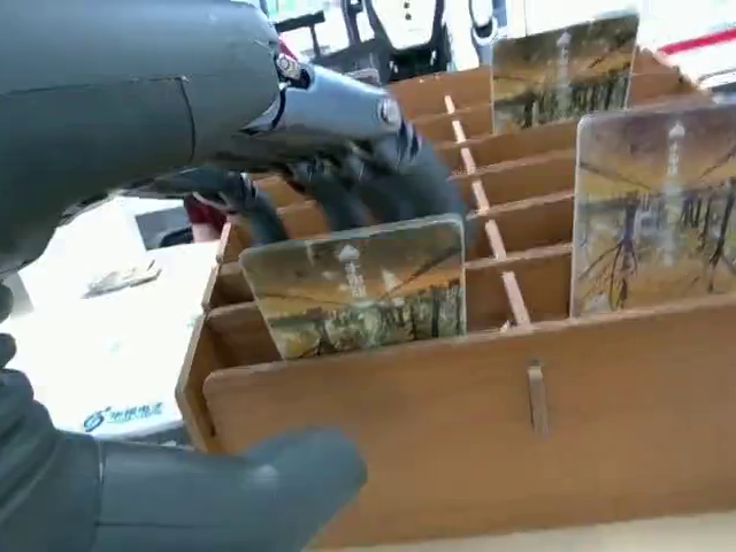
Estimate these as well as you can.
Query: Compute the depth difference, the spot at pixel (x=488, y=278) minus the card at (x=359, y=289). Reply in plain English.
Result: Behind the card at (x=359, y=289), at a greater camera distance, sits the spot at pixel (x=488, y=278), by 2.4 cm.
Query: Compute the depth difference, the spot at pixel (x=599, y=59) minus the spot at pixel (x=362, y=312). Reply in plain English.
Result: Behind the spot at pixel (x=362, y=312), at a greater camera distance, sits the spot at pixel (x=599, y=59), by 5.3 cm.
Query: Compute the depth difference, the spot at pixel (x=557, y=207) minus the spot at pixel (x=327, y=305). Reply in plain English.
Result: Behind the spot at pixel (x=327, y=305), at a greater camera distance, sits the spot at pixel (x=557, y=207), by 3.5 cm.
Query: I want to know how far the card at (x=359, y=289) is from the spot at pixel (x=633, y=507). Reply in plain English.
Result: From the card at (x=359, y=289) to the spot at pixel (x=633, y=507) it is 10.6 cm.
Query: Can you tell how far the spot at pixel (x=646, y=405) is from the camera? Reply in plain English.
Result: Measured from the camera, the spot at pixel (x=646, y=405) is 13.3 cm away.
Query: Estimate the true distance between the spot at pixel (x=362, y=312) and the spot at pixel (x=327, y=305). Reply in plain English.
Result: The Euclidean distance from the spot at pixel (x=362, y=312) to the spot at pixel (x=327, y=305) measures 1.0 cm.
